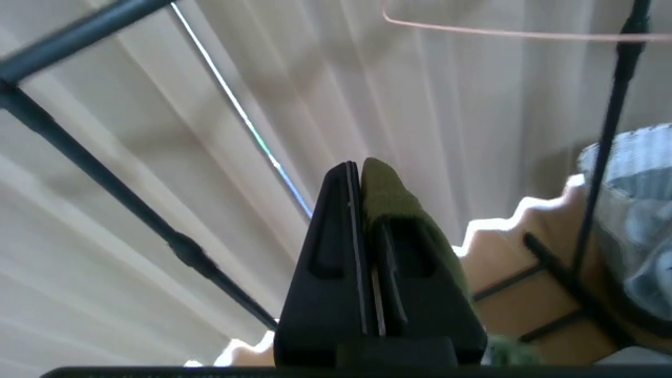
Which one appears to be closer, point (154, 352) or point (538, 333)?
point (538, 333)

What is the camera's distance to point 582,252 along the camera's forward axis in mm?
858

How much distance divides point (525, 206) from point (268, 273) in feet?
2.891

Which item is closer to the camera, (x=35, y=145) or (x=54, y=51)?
(x=54, y=51)

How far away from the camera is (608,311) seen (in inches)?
35.64

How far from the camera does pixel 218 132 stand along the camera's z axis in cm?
70.6

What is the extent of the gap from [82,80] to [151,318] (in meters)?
0.745

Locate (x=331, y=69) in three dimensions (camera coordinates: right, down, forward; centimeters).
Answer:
(0.2, -22.4, 66.1)

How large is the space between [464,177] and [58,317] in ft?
3.886

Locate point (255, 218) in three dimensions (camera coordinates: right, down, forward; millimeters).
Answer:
(-198, 86, 917)

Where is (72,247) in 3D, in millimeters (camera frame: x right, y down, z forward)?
(-600, 143, 801)

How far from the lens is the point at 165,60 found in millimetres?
596

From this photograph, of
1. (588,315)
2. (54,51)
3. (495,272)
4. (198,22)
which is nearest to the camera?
(54,51)

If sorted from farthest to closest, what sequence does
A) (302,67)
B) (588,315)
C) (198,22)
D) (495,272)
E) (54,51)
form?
1. (495,272)
2. (588,315)
3. (302,67)
4. (198,22)
5. (54,51)

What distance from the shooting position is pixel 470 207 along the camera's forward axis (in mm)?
1115

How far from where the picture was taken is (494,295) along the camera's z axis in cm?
106.6

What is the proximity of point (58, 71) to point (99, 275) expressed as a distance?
0.548 m

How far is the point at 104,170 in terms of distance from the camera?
0.388 metres

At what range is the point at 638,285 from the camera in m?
0.649

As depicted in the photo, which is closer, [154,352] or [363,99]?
[363,99]

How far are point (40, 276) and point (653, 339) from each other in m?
1.488

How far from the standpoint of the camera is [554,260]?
1.041 m

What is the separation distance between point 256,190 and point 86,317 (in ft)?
1.997
